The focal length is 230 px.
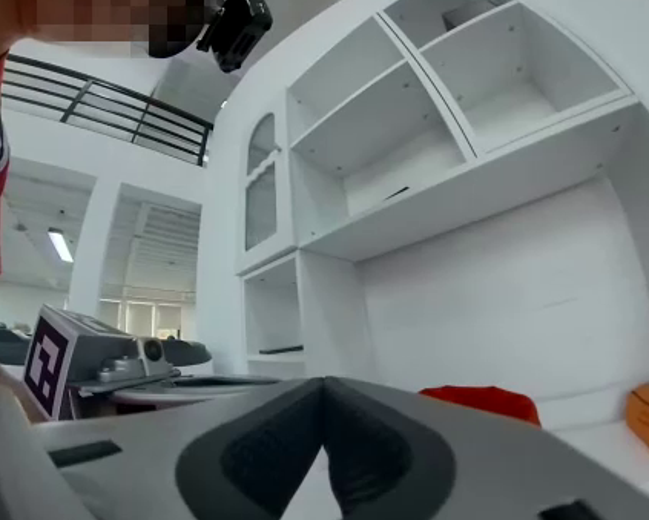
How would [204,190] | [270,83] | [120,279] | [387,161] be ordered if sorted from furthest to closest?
[120,279] > [204,190] > [270,83] > [387,161]

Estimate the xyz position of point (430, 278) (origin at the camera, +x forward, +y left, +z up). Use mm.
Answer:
(512, -248, -43)

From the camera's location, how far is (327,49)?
0.582 m

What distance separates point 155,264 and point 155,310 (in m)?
2.484

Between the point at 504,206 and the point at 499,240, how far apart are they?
72 millimetres

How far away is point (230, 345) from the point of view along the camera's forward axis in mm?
1161

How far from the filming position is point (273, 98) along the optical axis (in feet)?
2.379

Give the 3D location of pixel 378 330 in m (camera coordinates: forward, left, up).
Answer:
(0.583, -0.140, -0.185)

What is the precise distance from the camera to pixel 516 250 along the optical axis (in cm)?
38.9

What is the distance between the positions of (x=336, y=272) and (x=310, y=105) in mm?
616

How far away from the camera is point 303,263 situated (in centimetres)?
51.3

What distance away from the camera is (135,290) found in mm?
4213

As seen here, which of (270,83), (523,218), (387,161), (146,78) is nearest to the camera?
(523,218)

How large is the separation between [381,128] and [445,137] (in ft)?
0.561

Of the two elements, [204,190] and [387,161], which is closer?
[387,161]

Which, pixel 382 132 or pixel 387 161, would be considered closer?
pixel 382 132

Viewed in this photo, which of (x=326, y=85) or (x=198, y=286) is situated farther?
(x=198, y=286)

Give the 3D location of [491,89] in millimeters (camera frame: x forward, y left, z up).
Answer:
(420, -414, 425)

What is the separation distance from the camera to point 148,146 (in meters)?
1.996

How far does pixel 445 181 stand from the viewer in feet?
1.018

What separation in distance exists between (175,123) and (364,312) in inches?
113.09

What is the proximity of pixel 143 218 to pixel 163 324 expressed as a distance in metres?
4.057

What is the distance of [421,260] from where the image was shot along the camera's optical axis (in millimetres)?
533
